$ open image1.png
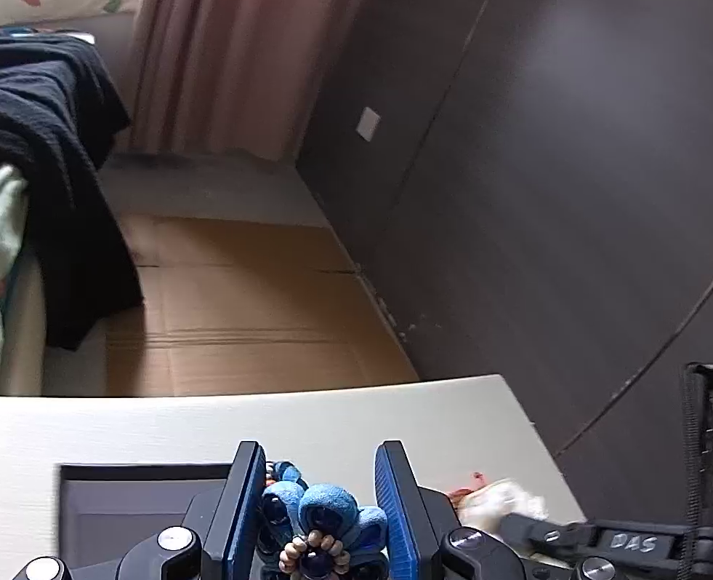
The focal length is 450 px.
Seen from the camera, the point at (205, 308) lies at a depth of 95.8 cm.
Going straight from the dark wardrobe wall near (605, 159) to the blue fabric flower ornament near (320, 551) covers 75.3 cm.
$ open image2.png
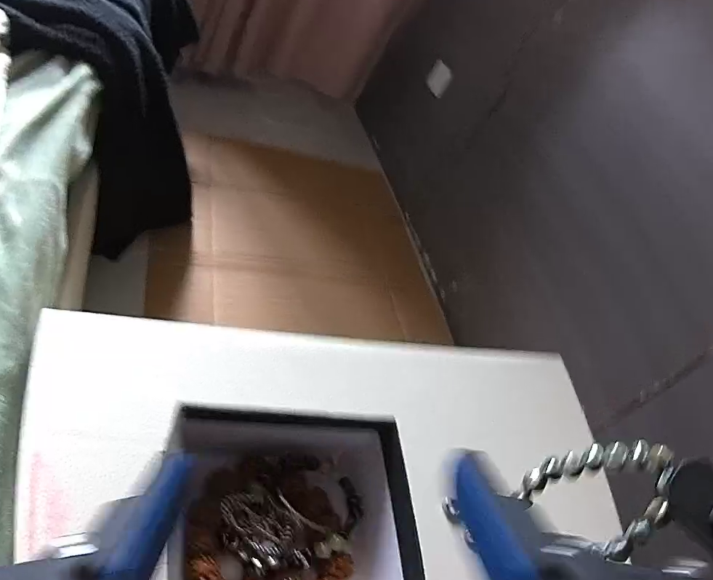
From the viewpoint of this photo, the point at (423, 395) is 30.3 cm away.
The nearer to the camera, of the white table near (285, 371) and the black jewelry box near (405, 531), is the black jewelry box.
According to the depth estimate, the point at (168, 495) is 8.3 cm from the camera.
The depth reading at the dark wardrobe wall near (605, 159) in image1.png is 64.0 cm.
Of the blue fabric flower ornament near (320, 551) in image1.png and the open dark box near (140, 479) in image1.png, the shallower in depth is the blue fabric flower ornament.
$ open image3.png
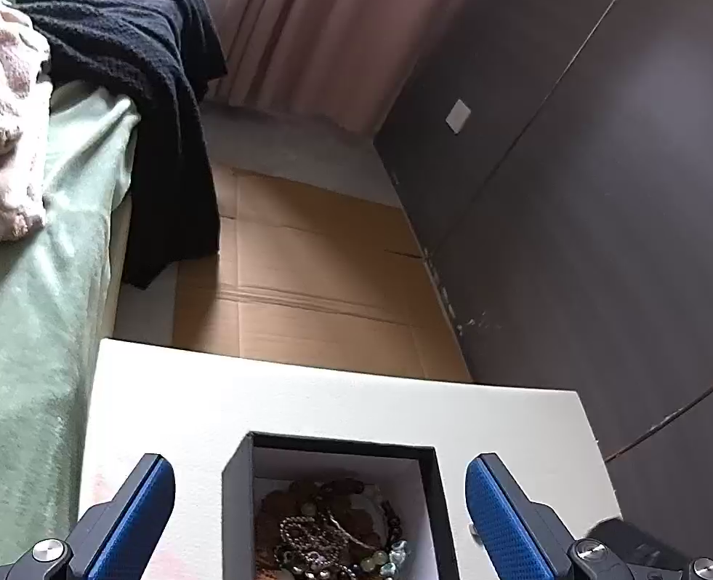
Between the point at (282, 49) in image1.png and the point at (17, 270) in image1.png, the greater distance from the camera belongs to the point at (282, 49) in image1.png.
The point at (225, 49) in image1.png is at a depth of 124.2 cm.
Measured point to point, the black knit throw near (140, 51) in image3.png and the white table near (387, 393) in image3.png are 49.6 cm apart.
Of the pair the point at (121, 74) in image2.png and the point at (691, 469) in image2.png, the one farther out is the point at (121, 74) in image2.png.
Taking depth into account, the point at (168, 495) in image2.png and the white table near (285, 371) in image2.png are 18.1 cm apart.
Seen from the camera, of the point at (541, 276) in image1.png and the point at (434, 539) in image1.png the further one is the point at (541, 276) in image1.png.
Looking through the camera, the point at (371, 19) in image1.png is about 125.6 cm away.
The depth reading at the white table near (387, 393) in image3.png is 31.3 cm.
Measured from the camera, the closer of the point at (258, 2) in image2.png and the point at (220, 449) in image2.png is the point at (220, 449) in image2.png.
